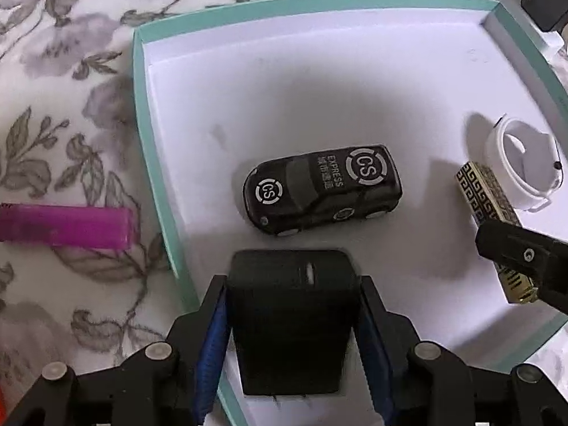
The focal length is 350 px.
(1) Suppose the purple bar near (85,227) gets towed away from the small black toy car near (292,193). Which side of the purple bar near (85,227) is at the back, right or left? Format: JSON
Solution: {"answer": "right"}
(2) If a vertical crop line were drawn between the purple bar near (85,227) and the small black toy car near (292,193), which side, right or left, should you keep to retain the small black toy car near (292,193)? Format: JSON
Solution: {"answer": "right"}
